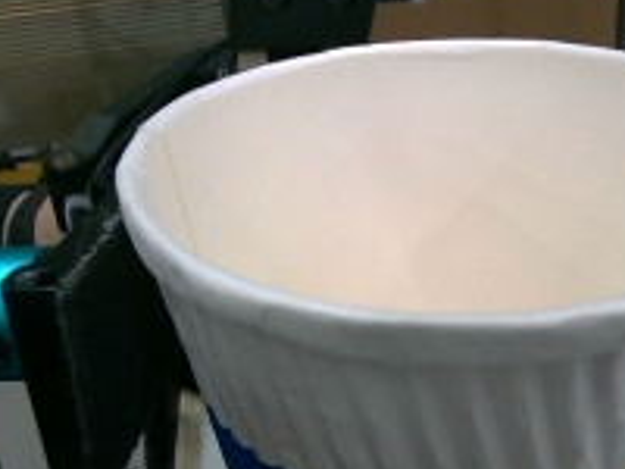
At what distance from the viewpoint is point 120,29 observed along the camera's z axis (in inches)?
97.95

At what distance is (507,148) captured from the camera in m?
0.102

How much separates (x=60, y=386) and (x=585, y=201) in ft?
0.244

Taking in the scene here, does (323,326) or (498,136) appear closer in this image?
(323,326)

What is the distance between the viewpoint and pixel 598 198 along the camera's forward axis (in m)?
0.097

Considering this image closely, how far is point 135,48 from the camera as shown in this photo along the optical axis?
99.43 inches

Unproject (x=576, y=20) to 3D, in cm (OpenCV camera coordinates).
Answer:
(74.0, -60.0, 182.4)

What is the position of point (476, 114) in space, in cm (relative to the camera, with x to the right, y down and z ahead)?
(2.5, -1.8, 10.2)

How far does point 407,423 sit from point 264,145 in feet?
0.171

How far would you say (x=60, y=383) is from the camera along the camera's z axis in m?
0.074

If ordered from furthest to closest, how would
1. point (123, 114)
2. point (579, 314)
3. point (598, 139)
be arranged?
point (123, 114) > point (598, 139) > point (579, 314)

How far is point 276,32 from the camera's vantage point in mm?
190

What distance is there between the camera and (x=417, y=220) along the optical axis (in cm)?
10.8

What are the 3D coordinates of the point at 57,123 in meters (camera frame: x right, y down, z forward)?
(-0.925, -0.409, 2.601)

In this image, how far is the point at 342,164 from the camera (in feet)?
0.336

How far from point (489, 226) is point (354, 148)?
0.025 m

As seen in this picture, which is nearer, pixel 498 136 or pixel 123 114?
pixel 498 136

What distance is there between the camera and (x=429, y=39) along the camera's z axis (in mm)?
1865

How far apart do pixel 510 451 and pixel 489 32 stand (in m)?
1.944

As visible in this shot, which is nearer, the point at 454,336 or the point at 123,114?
the point at 454,336

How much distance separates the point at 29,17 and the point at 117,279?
103.12 inches

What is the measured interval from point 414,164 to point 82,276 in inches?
2.06

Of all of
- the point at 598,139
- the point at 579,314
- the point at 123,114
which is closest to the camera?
the point at 579,314
